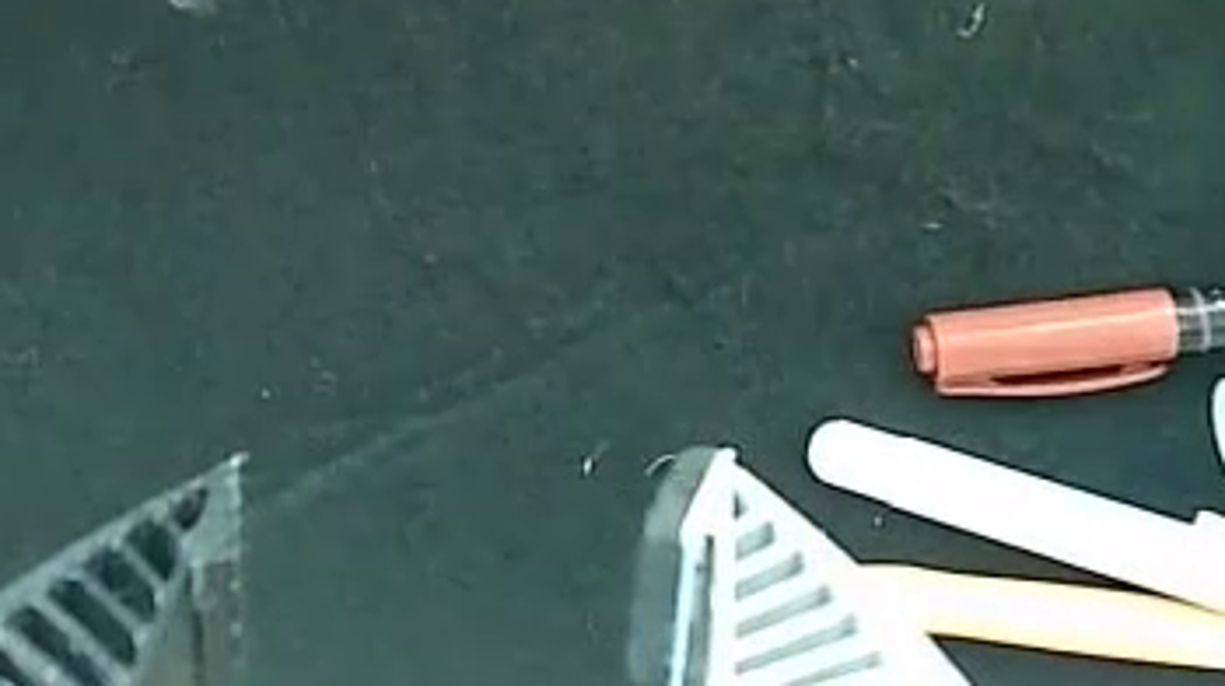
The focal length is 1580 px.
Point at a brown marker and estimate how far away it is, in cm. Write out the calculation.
Pixel: (1058, 341)
Endpoints: (1130, 292), (1140, 383)
Size in the image = √((1140 - 1130)² + (383 - 292)²) = 92 px
Actual size ≈ 1.7 cm
Distance from the camera = focal length · actual size / size in the image = 1580 · 1.7 / 92 = 29.2 cm
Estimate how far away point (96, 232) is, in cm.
32.2
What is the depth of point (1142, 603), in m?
0.278
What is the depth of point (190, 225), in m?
0.318
